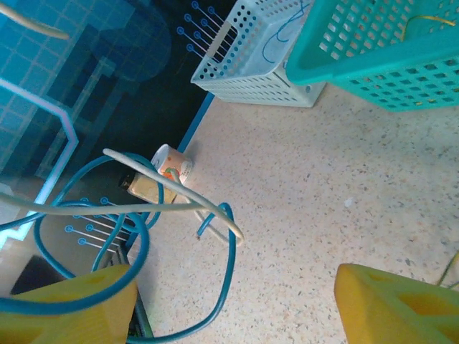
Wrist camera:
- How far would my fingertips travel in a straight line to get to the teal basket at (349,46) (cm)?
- around 24.6cm
